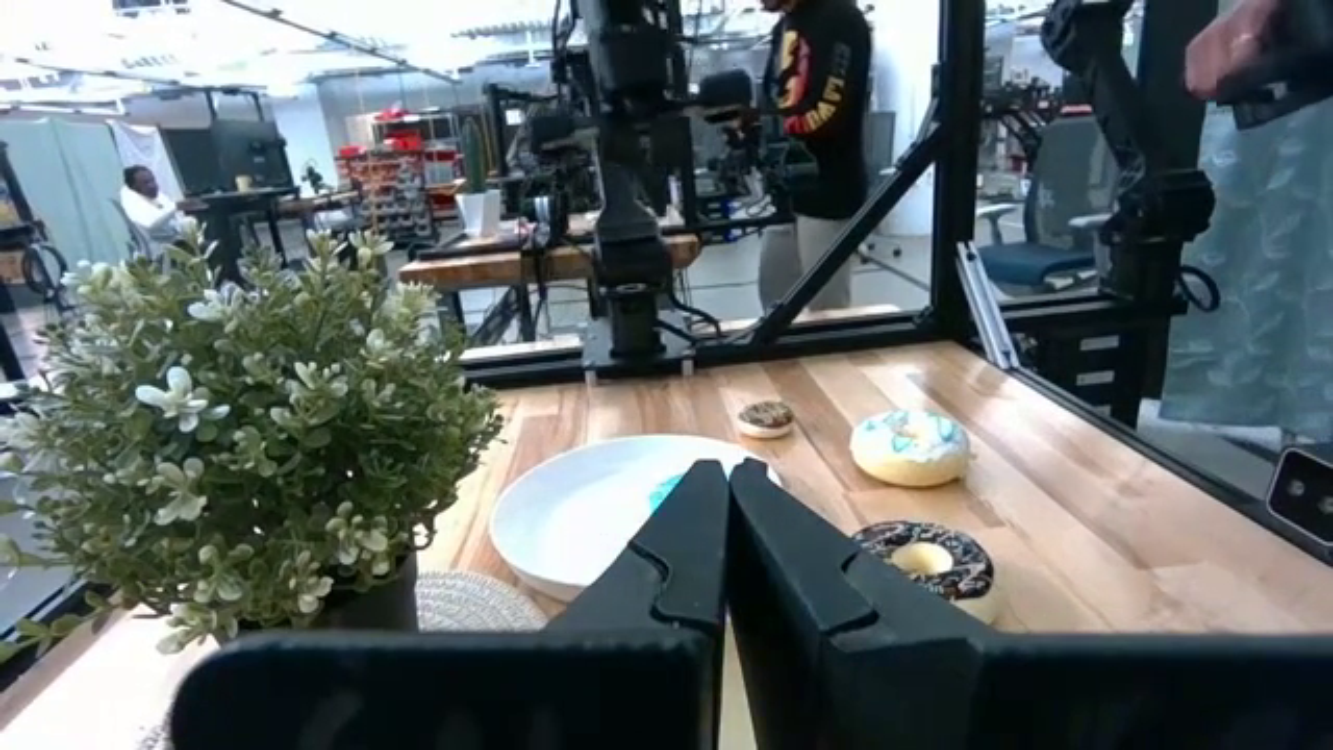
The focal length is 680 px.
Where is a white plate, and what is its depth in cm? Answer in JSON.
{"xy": [575, 507], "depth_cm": 48.7}
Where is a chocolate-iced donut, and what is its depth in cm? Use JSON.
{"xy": [938, 555], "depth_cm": 36.2}
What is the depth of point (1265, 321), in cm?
208.4
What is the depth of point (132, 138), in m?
3.604
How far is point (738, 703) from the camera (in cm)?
30.9
